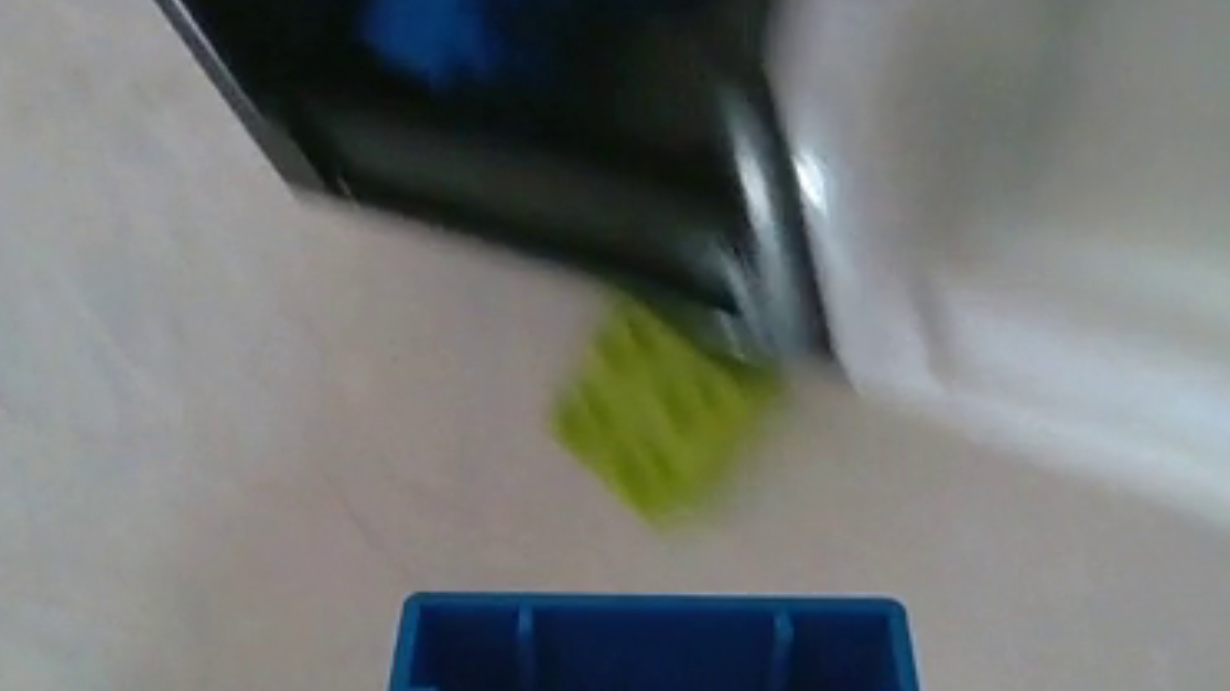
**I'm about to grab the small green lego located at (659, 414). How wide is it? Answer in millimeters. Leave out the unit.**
32

